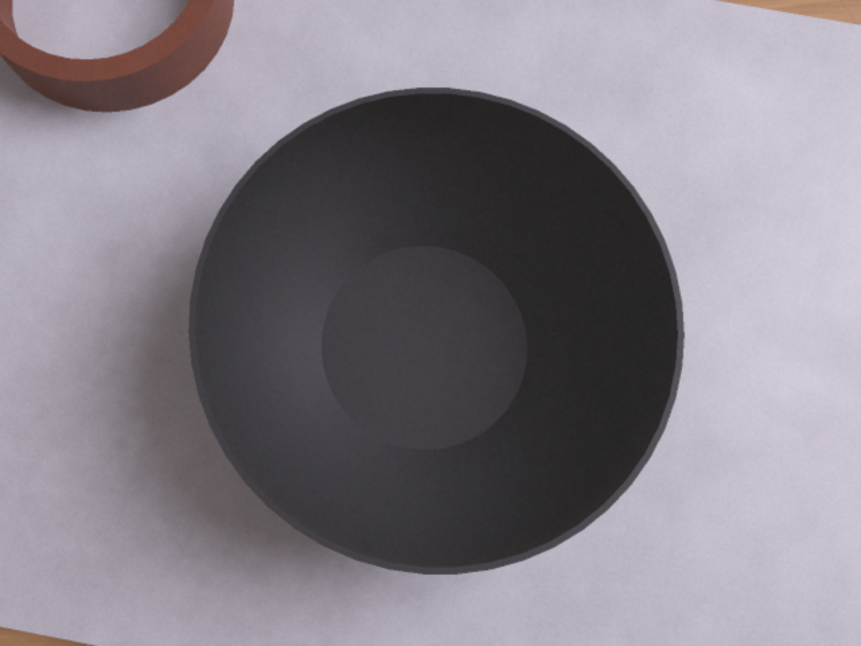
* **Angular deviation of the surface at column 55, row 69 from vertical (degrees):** 89
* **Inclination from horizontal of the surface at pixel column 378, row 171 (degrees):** 50
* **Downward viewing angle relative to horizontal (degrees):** 78
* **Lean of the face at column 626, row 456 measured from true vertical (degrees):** 12
